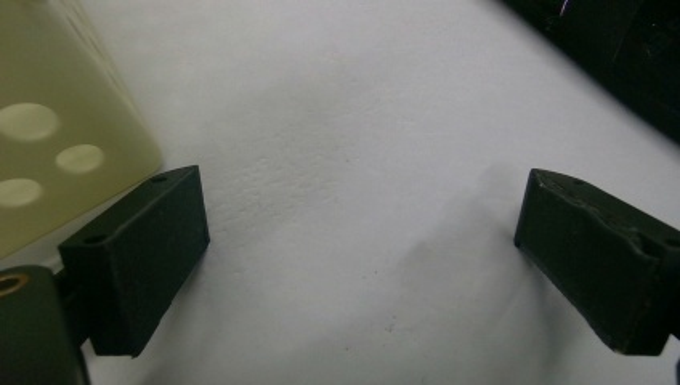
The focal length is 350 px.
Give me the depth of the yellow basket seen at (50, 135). 0.073 meters
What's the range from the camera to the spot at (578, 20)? 0.127 meters
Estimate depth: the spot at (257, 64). 0.126 meters
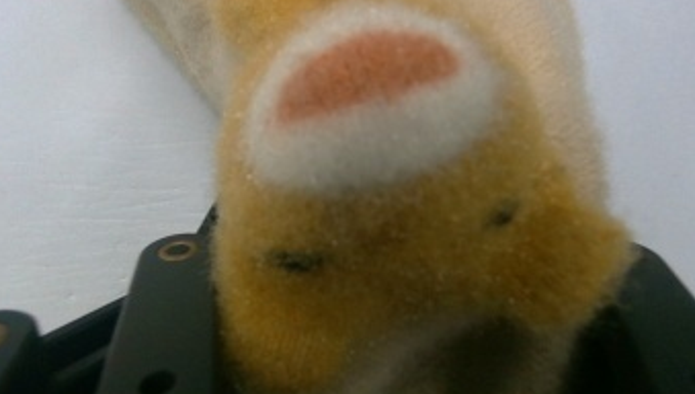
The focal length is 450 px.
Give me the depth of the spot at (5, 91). 0.115 meters
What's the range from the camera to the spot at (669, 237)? 0.114 meters
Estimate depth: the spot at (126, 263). 0.108 meters
